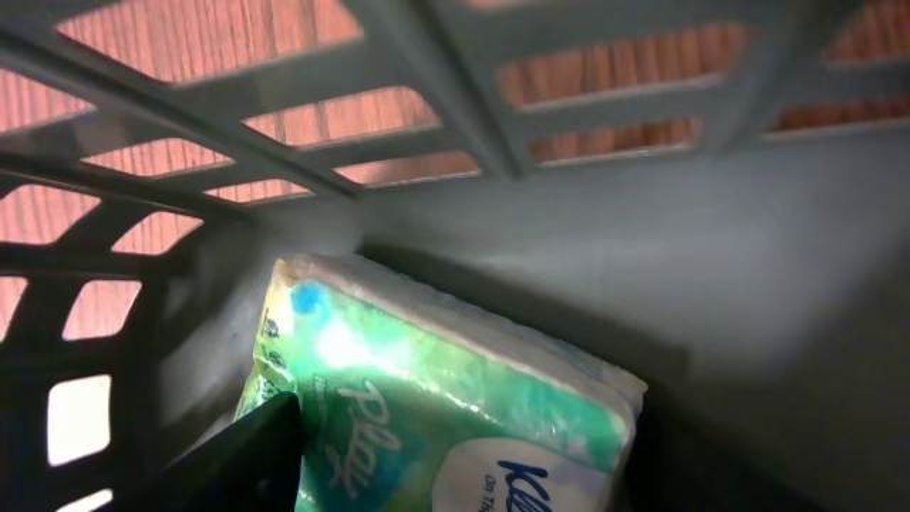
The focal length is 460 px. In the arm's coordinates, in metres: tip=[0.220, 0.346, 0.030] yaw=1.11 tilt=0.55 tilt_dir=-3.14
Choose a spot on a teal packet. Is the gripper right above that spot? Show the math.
Teal packet: at (469, 417)
Where the gripper would land: (453, 420)
Offset right in the picture ≈ 0.008 m
Offset up in the picture ≈ 0.006 m
Picture right, in the arm's axes = (cos(yaw), sin(yaw)) = (cos(1.11), sin(1.11)) = (0.445, 0.896)
Picture up, in the arm's axes = (-sin(yaw), cos(yaw)) = (-0.896, 0.445)
Move = offset right * picture right + offset up * picture up = 0.008 * (0.445, 0.896) + 0.006 * (-0.896, 0.445) = (-0.002, 0.010) m
New position = tip + move = (0.220, 0.346) + (-0.002, 0.010) = (0.218, 0.356) m
Length of the move = sqrt((-0.002)^2 + 0.010^2) = 0.010 m
Lined up (within 0.02 m)? 0.010 < 0.02, so yes
